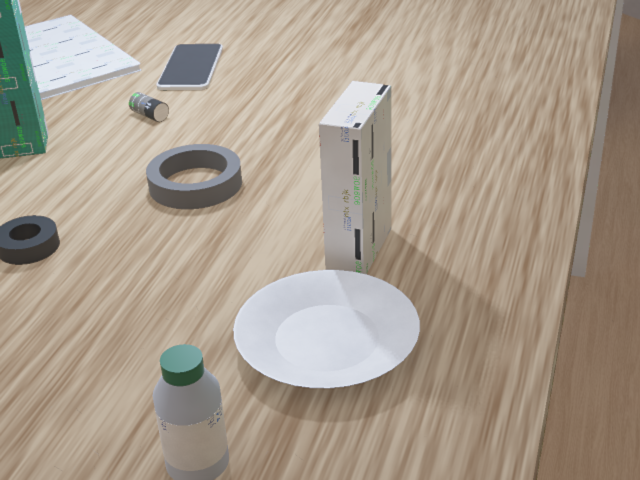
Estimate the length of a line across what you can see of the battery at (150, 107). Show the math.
Actual span ≈ 5.4 cm
Edges: (130, 99), (167, 115)
Apparent span = √((167 − 130)² + (115 − 99)²) = 40 px
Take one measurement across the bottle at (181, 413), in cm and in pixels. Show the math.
Actual span ≈ 4.7 cm
Edges: (156, 417), (222, 408)
Apparent span = √((222 − 156)² + (417 − 408)²) = 67 px
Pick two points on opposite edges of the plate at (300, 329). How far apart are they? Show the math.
Actual span ≈ 16.0 cm
Edges: (234, 329), (419, 329)
Apparent span = 419 − 234 = 185 px
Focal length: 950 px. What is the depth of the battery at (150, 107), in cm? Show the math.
Depth = focal length × actual span ÷ apparent span = 950 × 5.4 ÷ 40 = 128.2 cm
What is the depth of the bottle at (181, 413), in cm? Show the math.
Depth = focal length × actual span ÷ apparent span = 950 × 4.7 ÷ 67 = 66.6 cm
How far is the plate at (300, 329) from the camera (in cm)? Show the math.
Depth = focal length × actual span ÷ apparent span = 950 × 16.0 ÷ 185 = 82.2 cm
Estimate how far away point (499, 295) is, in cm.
88.1
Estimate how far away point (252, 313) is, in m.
0.850
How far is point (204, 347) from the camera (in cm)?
83.7
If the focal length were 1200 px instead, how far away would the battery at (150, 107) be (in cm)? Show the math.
Depth = focal length × actual span ÷ apparent span = 1200 × 5.4 ÷ 40 = 162.0 cm
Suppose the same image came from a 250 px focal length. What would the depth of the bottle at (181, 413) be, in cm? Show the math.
Depth = focal length × actual span ÷ apparent span = 250 × 4.7 ÷ 67 = 17.5 cm
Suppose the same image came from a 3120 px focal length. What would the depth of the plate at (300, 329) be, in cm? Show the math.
Depth = focal length × actual span ÷ apparent span = 3120 × 16.0 ÷ 185 = 269.8 cm
